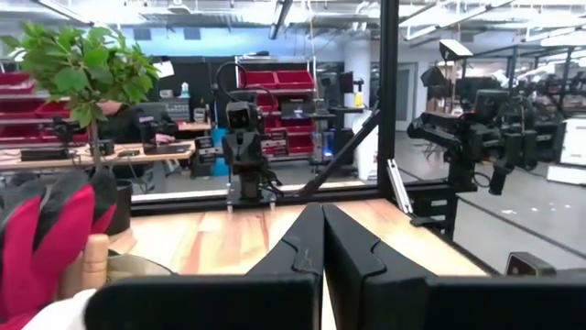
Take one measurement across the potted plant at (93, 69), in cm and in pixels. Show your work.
True size ≈ 18.1 cm
Edges: (52, 101), (127, 44)
Apparent size = sqrt((127 - 52)^2 + (101 - 44)^2) = 94 px
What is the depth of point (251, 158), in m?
0.571
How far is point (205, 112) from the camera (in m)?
4.668
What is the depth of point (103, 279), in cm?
23.4
